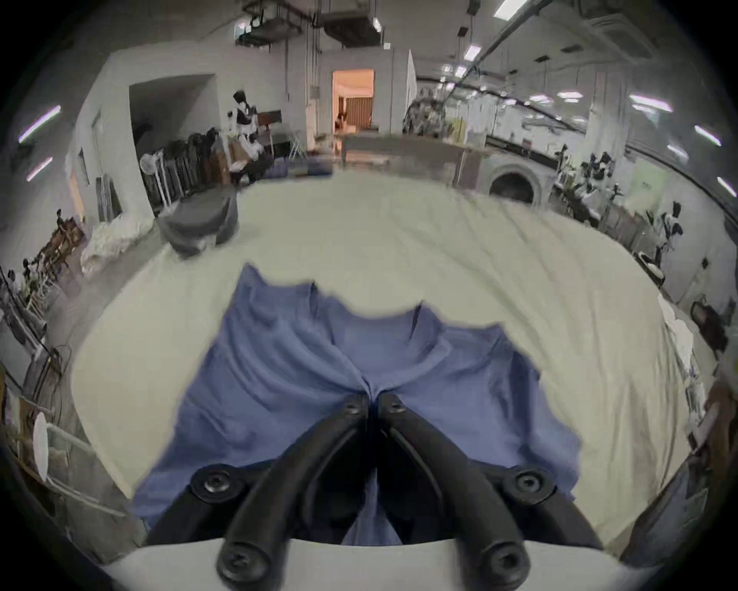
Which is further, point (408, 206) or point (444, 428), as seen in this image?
point (408, 206)

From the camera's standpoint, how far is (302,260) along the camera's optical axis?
14.04 inches

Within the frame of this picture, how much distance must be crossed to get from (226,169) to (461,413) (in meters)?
5.074

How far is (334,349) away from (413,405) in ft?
0.297

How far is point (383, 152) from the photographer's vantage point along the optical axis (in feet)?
3.664

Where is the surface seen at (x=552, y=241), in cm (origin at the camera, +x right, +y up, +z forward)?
(56.9, 17.0, 51.3)

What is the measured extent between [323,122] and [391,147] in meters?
5.557

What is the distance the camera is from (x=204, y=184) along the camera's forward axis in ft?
10.257

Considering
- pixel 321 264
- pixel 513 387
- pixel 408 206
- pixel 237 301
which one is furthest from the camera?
pixel 408 206

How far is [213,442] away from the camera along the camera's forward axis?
5.54 inches

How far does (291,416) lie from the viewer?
6.50 inches

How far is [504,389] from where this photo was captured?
0.186m

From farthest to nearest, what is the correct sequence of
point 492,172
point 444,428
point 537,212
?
point 492,172 → point 537,212 → point 444,428

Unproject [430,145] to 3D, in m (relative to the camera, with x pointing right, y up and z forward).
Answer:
(0.330, 0.813, 0.976)

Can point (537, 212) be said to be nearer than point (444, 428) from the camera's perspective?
No

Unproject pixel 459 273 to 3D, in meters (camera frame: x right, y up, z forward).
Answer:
(0.158, 0.040, 0.361)

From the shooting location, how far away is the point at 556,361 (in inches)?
9.50

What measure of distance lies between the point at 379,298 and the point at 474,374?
0.530 ft

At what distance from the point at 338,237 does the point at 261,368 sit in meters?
0.289

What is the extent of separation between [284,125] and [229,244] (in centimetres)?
600.6

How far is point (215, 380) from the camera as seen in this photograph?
188mm

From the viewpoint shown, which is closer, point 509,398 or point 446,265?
point 509,398

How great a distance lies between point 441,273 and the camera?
35.6 cm
